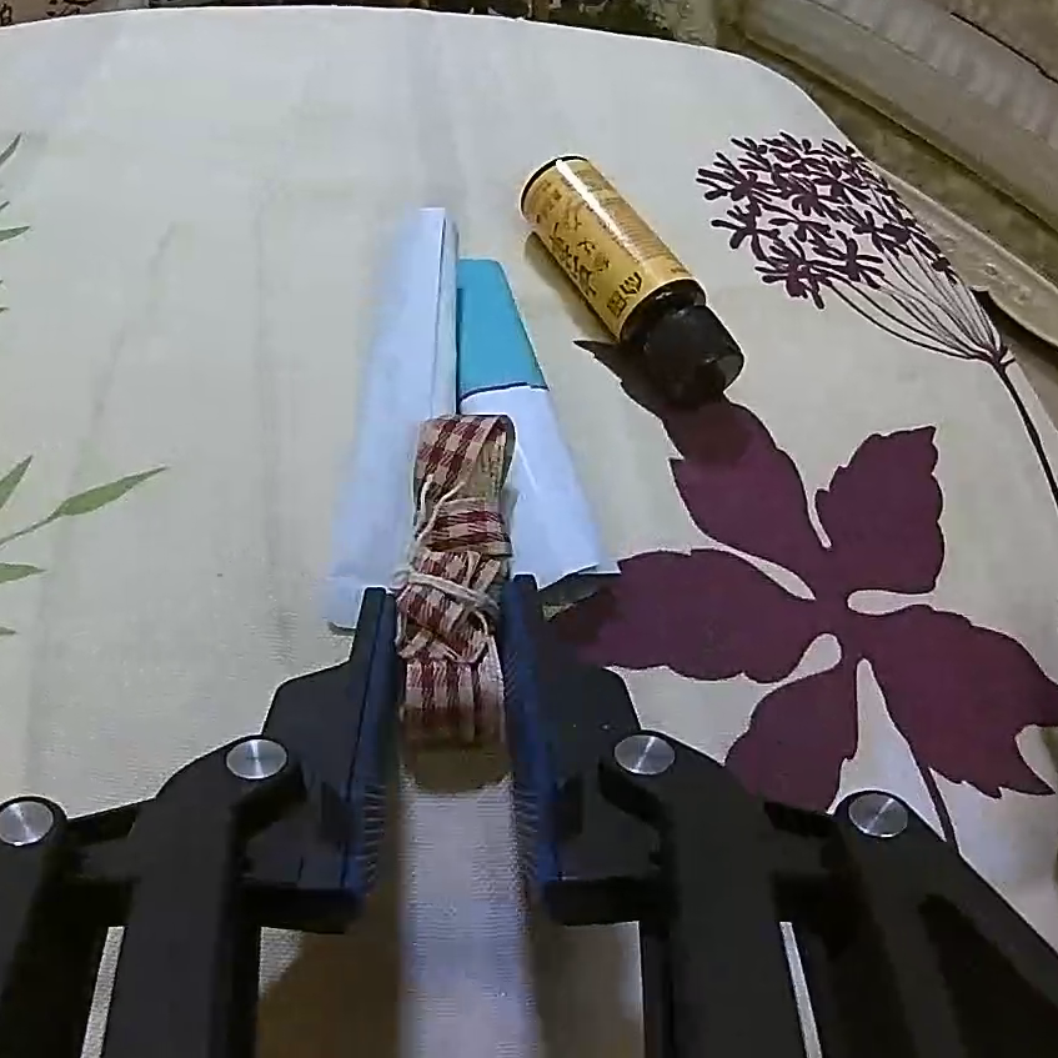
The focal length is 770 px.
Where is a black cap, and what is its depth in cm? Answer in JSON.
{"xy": [690, 352], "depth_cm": 15.9}
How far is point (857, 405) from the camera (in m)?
0.18
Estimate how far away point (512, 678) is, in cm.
10.0
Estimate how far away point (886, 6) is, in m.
1.10
